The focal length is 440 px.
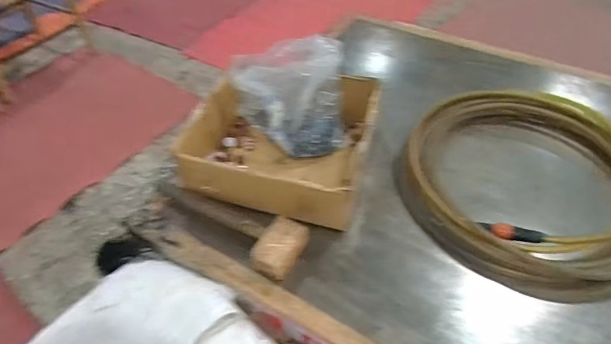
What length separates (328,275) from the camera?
696 millimetres

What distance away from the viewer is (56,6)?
2359 millimetres

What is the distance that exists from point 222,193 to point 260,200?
6.6 cm

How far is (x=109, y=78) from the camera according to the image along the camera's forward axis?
2225 mm

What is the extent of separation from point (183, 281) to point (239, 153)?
0.291 meters

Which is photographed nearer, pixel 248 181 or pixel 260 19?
pixel 248 181

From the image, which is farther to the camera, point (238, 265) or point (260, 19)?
point (260, 19)

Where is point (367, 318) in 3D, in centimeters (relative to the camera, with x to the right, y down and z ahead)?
(9.3, 22.0, 65.5)

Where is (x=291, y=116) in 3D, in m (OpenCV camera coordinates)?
(-0.026, -0.103, 0.801)

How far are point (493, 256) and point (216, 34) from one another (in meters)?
1.902

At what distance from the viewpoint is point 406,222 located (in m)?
0.751

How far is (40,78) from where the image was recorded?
217.8 cm

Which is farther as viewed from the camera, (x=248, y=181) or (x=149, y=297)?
(x=248, y=181)

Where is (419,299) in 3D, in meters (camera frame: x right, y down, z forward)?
(0.170, 0.191, 0.655)

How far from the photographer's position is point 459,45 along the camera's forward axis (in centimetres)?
117.8

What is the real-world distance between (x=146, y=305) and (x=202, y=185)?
0.209 meters

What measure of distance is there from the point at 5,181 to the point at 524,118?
2128 millimetres

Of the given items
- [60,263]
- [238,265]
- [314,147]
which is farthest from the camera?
[60,263]

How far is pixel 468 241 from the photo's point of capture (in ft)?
2.284

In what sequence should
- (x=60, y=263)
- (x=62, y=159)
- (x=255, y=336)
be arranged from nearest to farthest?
1. (x=255, y=336)
2. (x=60, y=263)
3. (x=62, y=159)

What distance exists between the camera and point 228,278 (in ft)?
2.329

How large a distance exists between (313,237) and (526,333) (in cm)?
34.5

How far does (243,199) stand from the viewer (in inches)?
29.49
